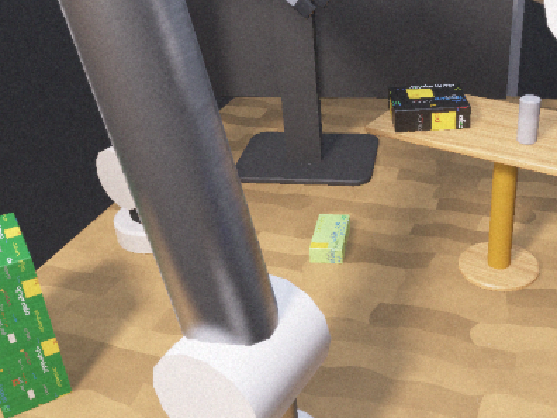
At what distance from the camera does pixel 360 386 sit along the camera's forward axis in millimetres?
707

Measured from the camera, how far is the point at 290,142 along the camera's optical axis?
1.10 m

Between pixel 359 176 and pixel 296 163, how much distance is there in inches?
4.35

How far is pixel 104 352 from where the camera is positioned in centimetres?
78.9

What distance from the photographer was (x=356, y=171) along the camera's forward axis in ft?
3.53

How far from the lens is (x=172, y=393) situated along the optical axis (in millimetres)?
529

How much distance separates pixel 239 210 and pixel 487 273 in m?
0.45

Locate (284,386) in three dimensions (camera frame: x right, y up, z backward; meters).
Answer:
(0.005, -0.127, -0.514)

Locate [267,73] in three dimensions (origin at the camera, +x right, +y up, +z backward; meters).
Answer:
(-0.016, 0.207, -1.078)

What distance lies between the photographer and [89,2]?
408mm

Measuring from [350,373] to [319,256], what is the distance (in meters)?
0.20

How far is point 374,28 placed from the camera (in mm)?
1006

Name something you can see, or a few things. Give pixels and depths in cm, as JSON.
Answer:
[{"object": "cylinder", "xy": [528, 120], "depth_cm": 70.2}, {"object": "box", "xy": [7, 313], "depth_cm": 66.9}]

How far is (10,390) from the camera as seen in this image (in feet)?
2.32
